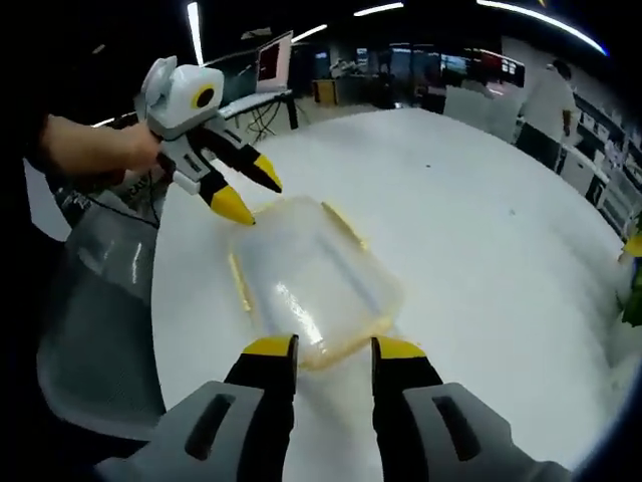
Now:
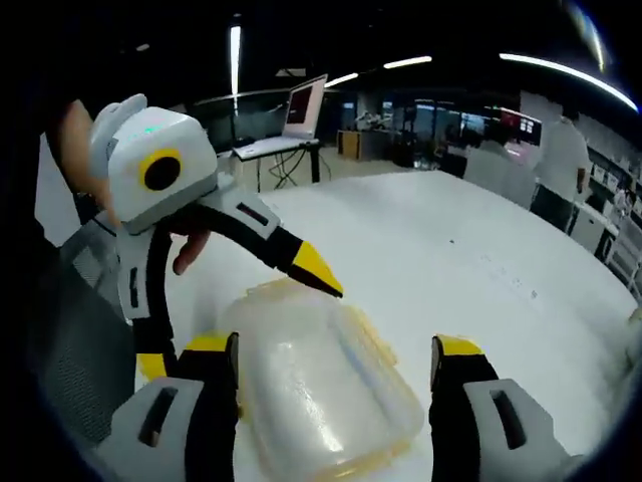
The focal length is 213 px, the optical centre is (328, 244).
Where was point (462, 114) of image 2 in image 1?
[442, 56]
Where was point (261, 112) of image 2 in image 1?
[231, 77]
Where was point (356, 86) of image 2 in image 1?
[326, 37]
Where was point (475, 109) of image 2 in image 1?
[455, 51]
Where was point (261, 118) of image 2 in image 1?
[232, 83]
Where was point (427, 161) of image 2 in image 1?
[408, 102]
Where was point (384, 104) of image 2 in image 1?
[358, 51]
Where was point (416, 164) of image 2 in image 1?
[397, 105]
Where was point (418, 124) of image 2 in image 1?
[395, 66]
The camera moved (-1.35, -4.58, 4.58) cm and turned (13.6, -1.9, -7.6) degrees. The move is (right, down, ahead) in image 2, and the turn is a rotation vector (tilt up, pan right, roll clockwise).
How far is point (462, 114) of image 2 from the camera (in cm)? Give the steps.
Same point in image 1: (442, 56)
Lens distortion: too large to triangulate
Depth ≈ 331.6 cm
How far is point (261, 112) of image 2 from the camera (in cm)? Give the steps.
Same point in image 1: (231, 77)
Lens distortion: too large to triangulate
Depth ≈ 452.6 cm
